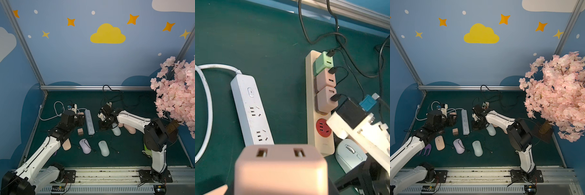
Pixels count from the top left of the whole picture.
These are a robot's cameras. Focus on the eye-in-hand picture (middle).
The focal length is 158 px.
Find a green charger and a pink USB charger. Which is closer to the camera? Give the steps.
Green charger: at (324, 62), depth: about 33.8 cm
Pink USB charger: at (280, 176), depth: about 6.7 cm
Comparison: 6.7 < 33.8
Answer: pink USB charger
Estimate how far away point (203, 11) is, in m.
0.374
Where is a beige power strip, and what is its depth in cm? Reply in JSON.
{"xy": [311, 102], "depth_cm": 35.0}
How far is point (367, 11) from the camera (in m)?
0.518
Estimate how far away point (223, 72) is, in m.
0.324
